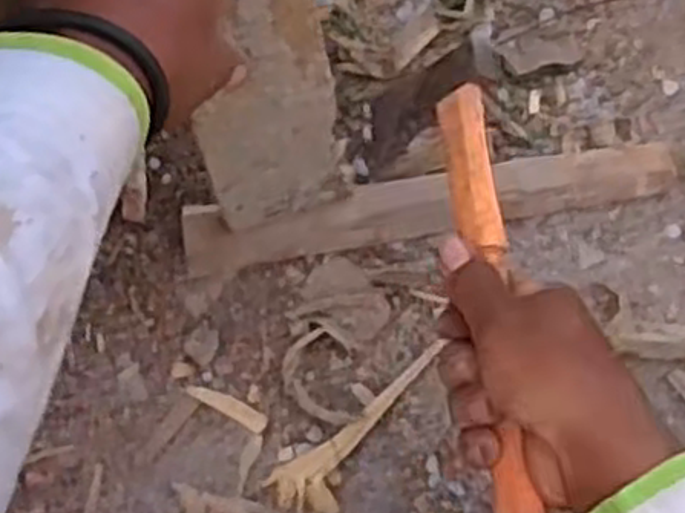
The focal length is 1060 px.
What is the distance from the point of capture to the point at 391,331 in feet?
2.174

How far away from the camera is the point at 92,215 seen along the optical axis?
32.4 centimetres

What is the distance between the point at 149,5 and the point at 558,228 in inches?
14.89

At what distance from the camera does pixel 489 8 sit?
2.347 feet

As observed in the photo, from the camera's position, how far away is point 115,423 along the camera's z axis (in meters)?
0.646

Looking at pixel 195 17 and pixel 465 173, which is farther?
pixel 465 173

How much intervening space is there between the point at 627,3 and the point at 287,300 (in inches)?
12.24

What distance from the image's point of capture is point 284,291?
66.8 cm

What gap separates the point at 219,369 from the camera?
657 millimetres

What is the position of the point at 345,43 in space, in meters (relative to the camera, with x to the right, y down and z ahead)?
(0.002, -0.138, 0.693)

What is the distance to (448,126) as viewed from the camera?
56.4 centimetres

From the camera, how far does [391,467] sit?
653 mm

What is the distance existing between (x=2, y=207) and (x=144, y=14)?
10.3cm

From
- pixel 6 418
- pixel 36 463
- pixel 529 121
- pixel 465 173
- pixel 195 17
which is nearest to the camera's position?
pixel 6 418

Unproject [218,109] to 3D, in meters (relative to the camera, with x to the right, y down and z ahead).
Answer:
(-0.059, -0.070, 0.507)

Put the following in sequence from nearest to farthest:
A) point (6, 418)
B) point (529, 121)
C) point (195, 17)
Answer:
point (6, 418) → point (195, 17) → point (529, 121)

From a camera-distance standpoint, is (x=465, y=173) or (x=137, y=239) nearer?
(x=465, y=173)

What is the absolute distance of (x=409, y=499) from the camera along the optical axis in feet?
2.135

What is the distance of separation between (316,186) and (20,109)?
321 mm

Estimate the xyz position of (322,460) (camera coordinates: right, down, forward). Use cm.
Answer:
(-1.2, 12.2, 63.8)

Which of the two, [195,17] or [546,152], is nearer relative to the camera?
[195,17]

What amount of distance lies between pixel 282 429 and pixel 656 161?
0.949 feet

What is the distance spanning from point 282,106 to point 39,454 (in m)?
0.272
